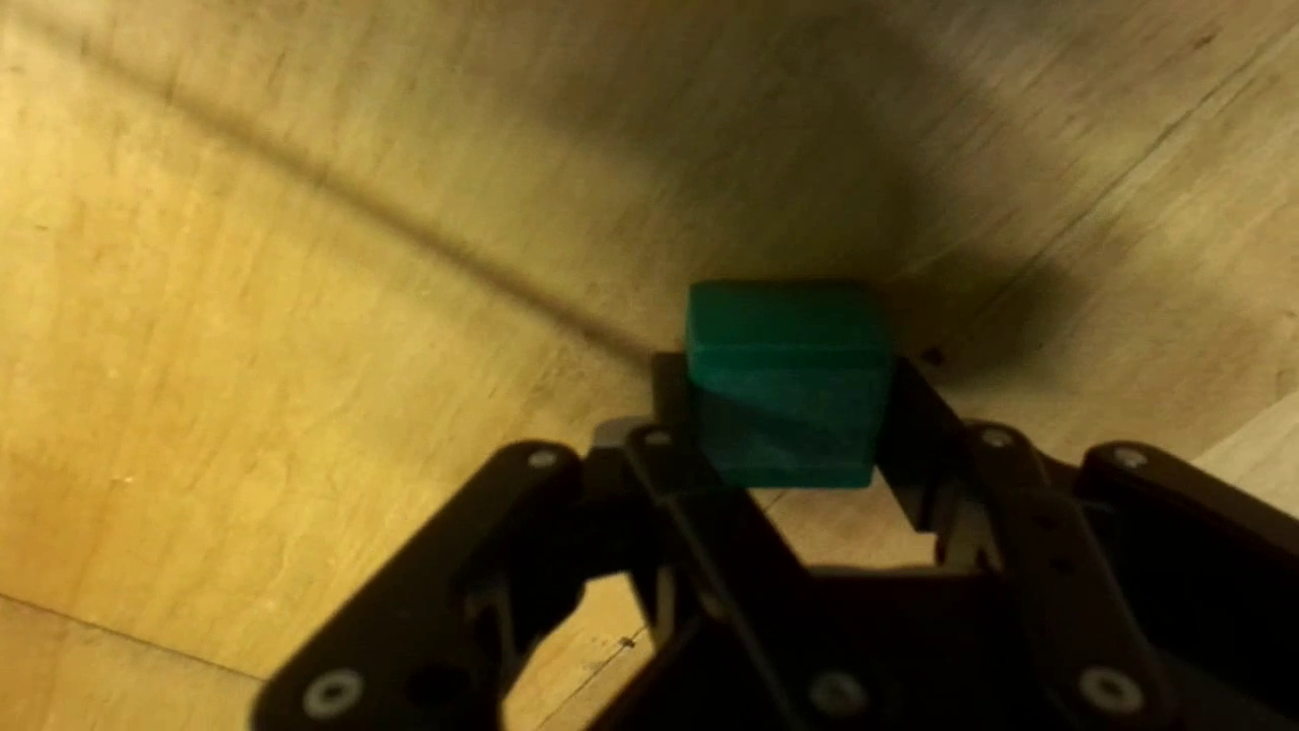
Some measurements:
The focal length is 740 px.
### how wide is the green block, more than 2 cm?
A) No B) Yes
B

### please estimate depth for the green block
A) 32.0 cm B) 148.2 cm C) 68.9 cm D) 14.9 cm
D

